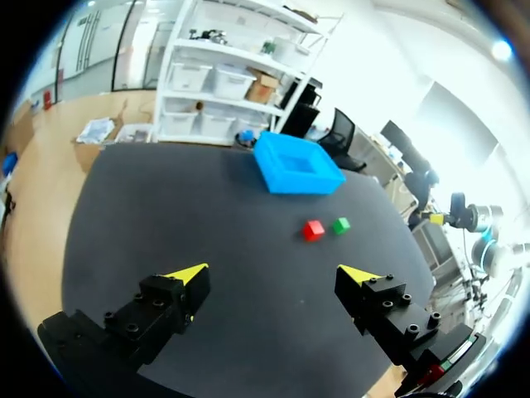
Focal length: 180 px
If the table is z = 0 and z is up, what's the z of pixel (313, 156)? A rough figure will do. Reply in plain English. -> Pixel (313, 156) is 29 mm above the table.
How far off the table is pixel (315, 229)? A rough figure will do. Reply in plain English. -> Pixel (315, 229) is 25 mm above the table.
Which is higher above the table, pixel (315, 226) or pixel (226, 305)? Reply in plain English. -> The one that's higher is pixel (315, 226).
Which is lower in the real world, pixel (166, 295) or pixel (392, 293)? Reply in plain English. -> Of pixel (166, 295) and pixel (392, 293), pixel (166, 295) is lower.
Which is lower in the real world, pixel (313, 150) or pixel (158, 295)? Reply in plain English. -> Of pixel (313, 150) and pixel (158, 295), pixel (313, 150) is lower.
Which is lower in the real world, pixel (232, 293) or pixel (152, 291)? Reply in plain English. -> Of pixel (232, 293) and pixel (152, 291), pixel (232, 293) is lower.
